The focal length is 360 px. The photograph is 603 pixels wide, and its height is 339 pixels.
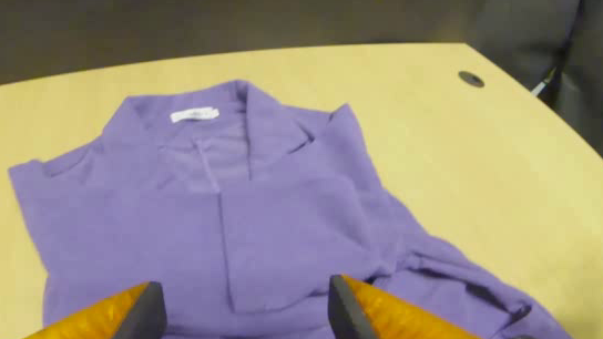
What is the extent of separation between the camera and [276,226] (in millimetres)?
301

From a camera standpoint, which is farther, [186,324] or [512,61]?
[512,61]

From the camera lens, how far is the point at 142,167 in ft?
1.08

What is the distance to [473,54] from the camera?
0.59 m

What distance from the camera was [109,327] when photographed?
0.317 ft

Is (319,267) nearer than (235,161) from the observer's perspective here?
Yes

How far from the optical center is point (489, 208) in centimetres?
36.2

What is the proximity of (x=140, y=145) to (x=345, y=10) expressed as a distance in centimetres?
39.2

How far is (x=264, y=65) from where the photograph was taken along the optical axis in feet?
1.72

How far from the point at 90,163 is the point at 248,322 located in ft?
0.79

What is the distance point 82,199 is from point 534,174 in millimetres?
538

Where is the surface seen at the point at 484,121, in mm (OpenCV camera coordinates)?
(282, -75, 485)

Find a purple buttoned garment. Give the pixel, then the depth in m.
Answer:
(202, 227), 0.292 m

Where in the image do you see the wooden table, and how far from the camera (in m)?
(512, 172), 0.409 m

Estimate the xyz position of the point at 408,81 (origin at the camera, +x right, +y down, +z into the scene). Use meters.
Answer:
(0.177, -0.156, 0.539)

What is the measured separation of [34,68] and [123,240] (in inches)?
15.49

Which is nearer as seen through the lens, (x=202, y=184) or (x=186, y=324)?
(x=186, y=324)

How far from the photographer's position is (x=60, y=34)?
400mm

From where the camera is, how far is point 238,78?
0.49 metres
